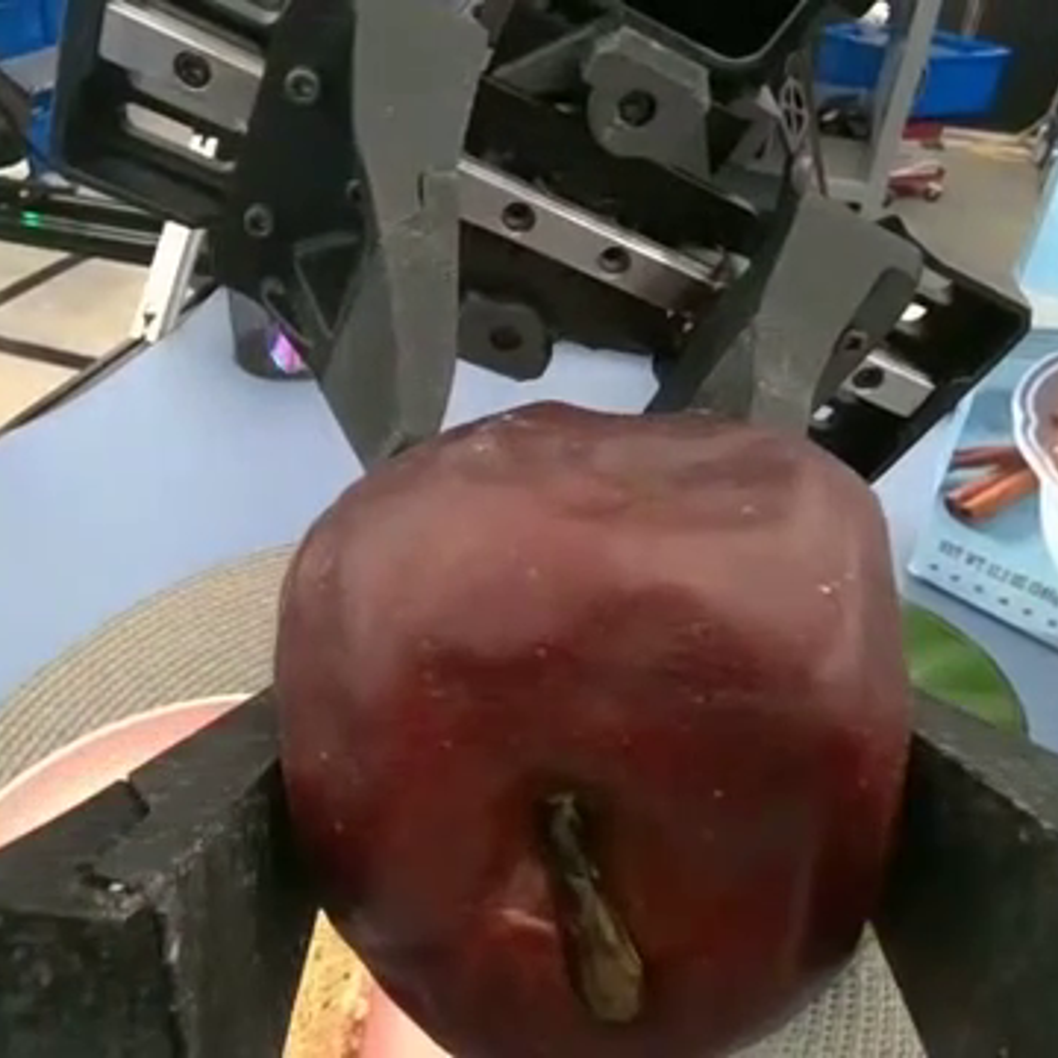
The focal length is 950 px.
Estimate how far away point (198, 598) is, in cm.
43.7
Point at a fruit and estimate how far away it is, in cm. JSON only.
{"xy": [592, 689], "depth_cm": 6.9}
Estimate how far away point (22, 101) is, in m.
0.741
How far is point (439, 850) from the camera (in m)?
0.072
